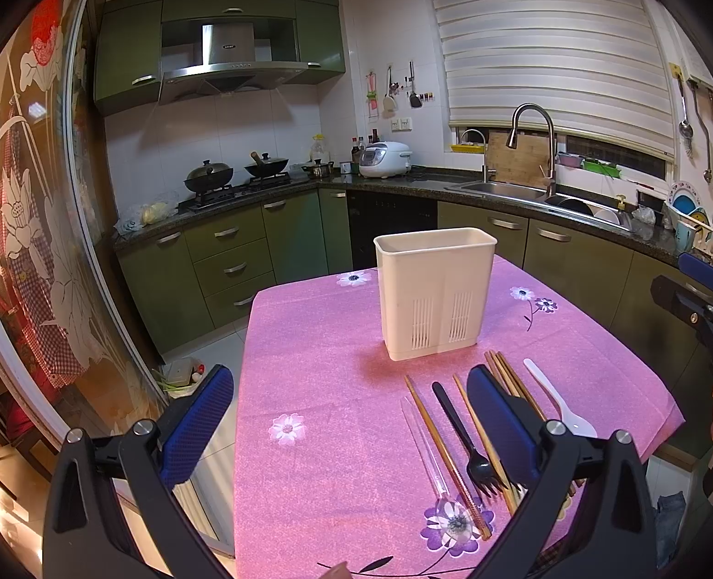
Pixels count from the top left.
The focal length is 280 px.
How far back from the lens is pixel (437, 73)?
The distance from the camera to pixel (437, 73) is 130 cm.
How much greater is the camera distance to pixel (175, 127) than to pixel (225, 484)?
The depth offset of pixel (175, 127) relative to pixel (225, 484) is 65 cm.
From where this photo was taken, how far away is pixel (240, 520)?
Pixel (240, 520) has a depth from the camera of 18 cm.
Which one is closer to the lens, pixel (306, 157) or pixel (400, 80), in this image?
Of pixel (306, 157) and pixel (400, 80), the shallower in depth is pixel (400, 80).
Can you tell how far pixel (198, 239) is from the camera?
Measured from the camera, pixel (198, 239) is 133 cm away.
